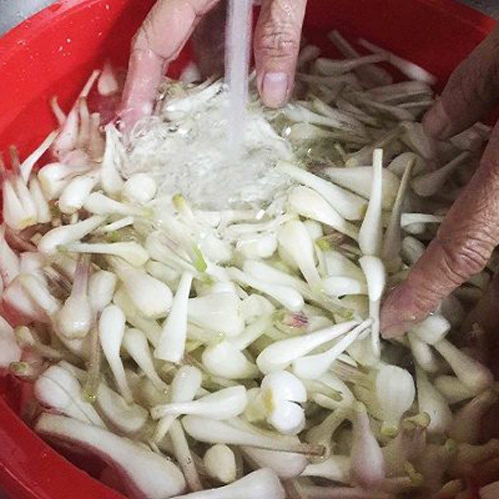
> Where along the depth axis is the white spring onion at pixel [243, 436], counting from the camera (meters)?
Maybe 0.458 metres.
> How far is the white spring onion at pixel [243, 436] located from the spot at pixel [258, 401] (meters)?
Approximately 0.016 metres.
> The spot at pixel [215, 14] — depth (meters)?
About 0.589 metres.
> Is it the spot at pixel [258, 401] or the spot at pixel [125, 138] that's farther from the camera?
The spot at pixel [125, 138], it's more distant.
> What is the depth value of the spot at pixel [260, 197] (meters)?
0.533 metres.
> How far is the spot at pixel [215, 14] away from the spot at pixel [125, 138] (meters)?
Around 0.077 metres.
